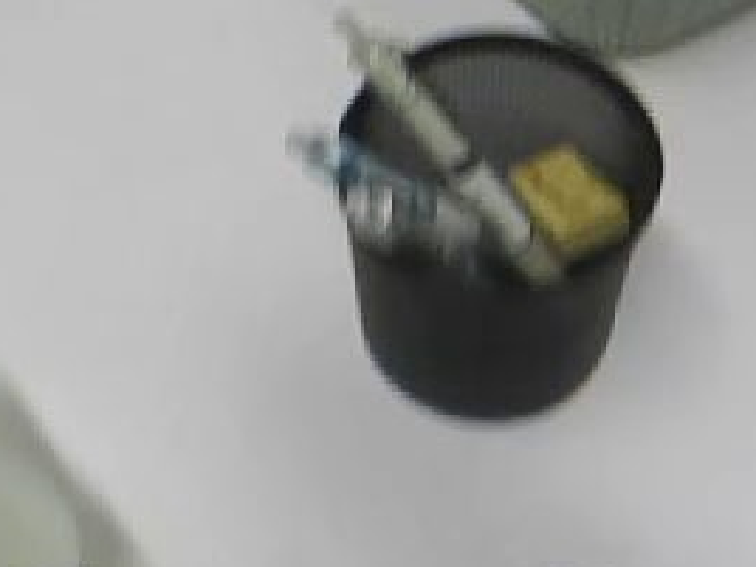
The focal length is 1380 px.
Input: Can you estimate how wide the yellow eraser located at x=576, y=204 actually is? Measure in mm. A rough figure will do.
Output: 22
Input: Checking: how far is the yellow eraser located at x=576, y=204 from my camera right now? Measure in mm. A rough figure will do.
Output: 364
